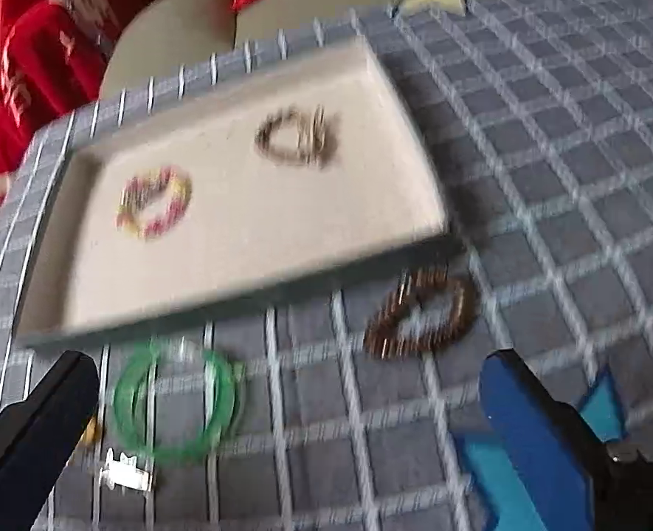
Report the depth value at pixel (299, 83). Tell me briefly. The distance from the camera to pixel (299, 83) is 36 centimeters.
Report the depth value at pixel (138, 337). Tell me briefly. The distance from the camera to pixel (138, 337) is 26 centimeters.
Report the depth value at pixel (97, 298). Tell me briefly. The distance from the camera to pixel (97, 298) is 30 centimeters.
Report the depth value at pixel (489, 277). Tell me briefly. The distance from the camera to pixel (489, 277) is 23 centimeters.
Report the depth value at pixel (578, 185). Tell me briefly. The distance from the camera to pixel (578, 185) is 24 centimeters.
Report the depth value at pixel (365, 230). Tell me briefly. The distance from the camera to pixel (365, 230) is 27 centimeters.
